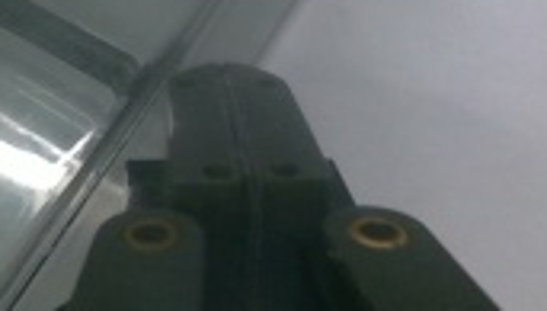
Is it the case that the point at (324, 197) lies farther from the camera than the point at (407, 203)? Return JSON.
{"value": false}

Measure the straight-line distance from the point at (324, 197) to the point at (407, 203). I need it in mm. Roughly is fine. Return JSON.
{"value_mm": 62}

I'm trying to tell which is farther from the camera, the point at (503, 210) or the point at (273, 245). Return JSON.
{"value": "point at (503, 210)"}

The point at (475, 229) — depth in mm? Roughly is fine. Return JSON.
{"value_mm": 139}

